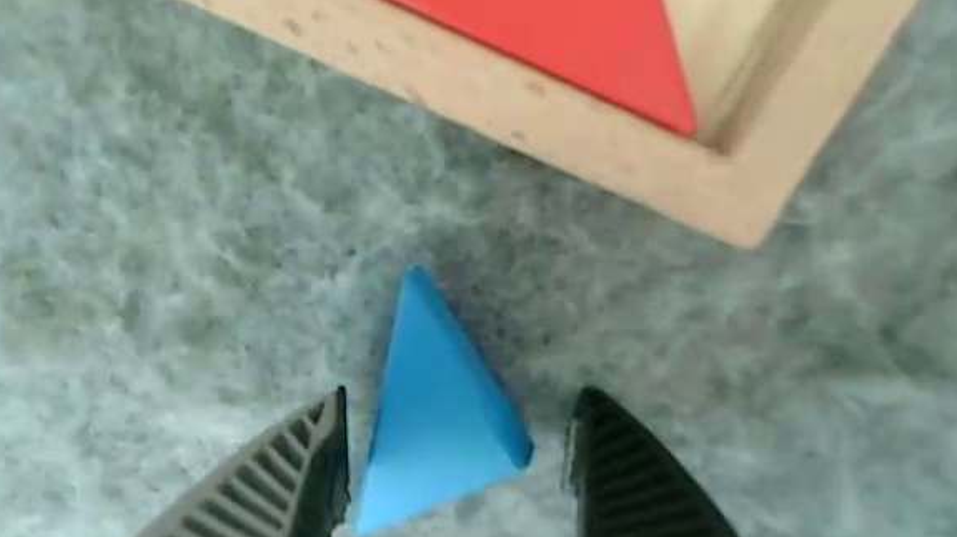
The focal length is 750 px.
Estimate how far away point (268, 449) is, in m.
0.102
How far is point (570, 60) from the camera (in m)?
0.090
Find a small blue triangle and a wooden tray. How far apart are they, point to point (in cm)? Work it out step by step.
Small blue triangle: at (451, 439), depth ~ 11.1 cm
Wooden tray: at (788, 7), depth ~ 9.4 cm
Difference in the image plane ~ 7.0 cm
Depth difference = 11.1 - 9.4 = 1.7 cm
Total distance = sqrt(difference in the image plane**2 + depth difference**2) = sqrt(7.0**2 + 1.7**2) = 7.2 cm
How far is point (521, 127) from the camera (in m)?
0.095
